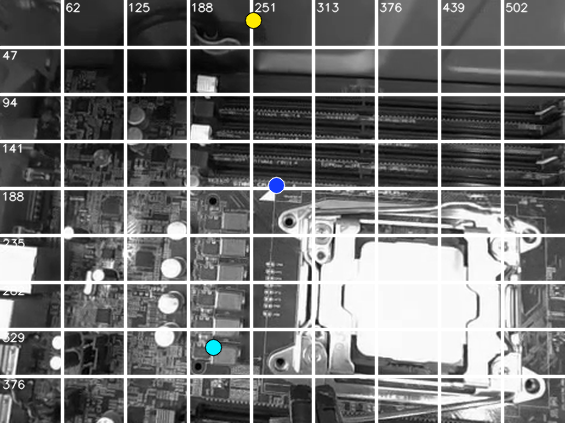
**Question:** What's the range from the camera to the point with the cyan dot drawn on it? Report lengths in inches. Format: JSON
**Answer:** {"value_in": 7.2}

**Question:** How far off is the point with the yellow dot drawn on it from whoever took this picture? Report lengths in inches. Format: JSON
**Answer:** {"value_in": 6.7}

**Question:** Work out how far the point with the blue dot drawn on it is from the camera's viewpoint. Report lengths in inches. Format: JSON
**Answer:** {"value_in": 7.7}

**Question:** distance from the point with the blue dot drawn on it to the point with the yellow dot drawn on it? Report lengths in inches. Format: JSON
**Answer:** {"value_in": 2.6}

